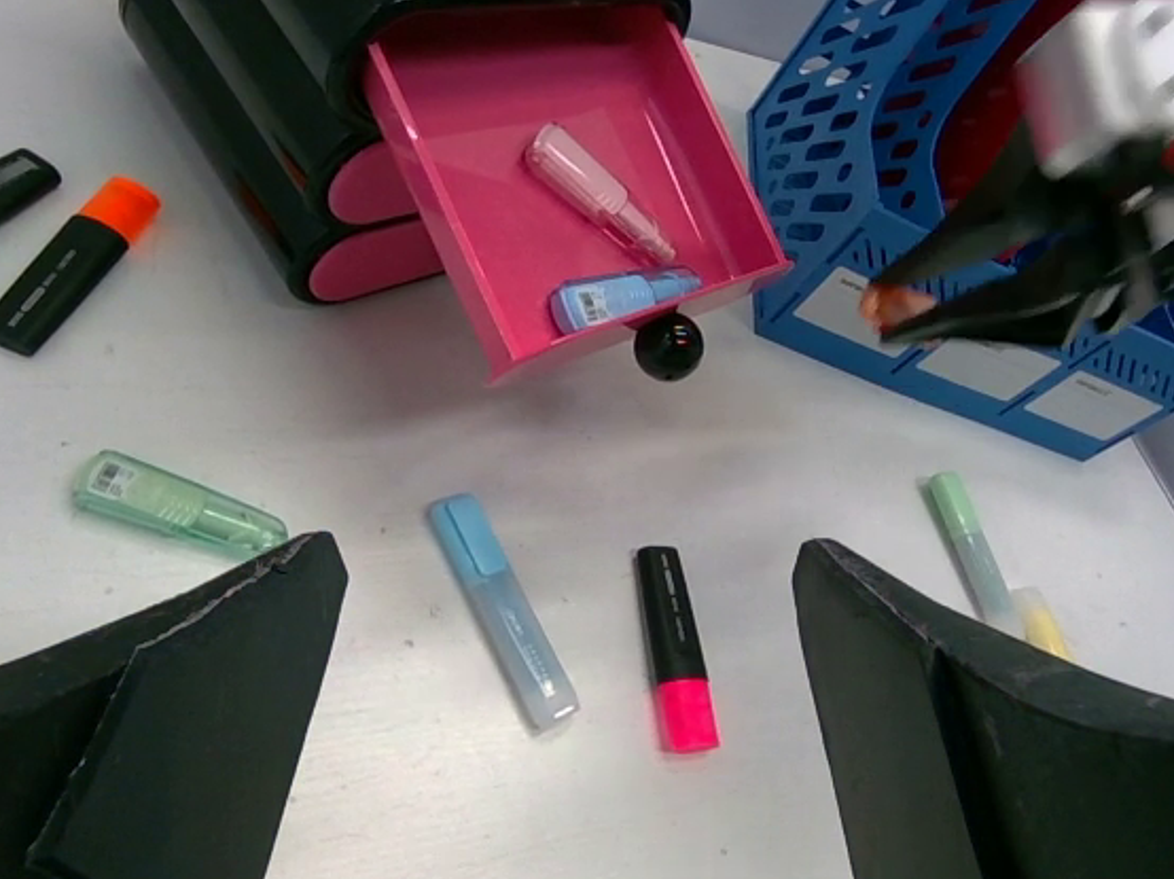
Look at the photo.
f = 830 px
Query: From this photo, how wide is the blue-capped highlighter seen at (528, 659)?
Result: 1.0 inches.
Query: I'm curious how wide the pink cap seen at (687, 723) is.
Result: 1.0 inches.
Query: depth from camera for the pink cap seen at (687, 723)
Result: 15.5 inches.
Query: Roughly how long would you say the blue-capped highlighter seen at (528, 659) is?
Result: 4.5 inches.
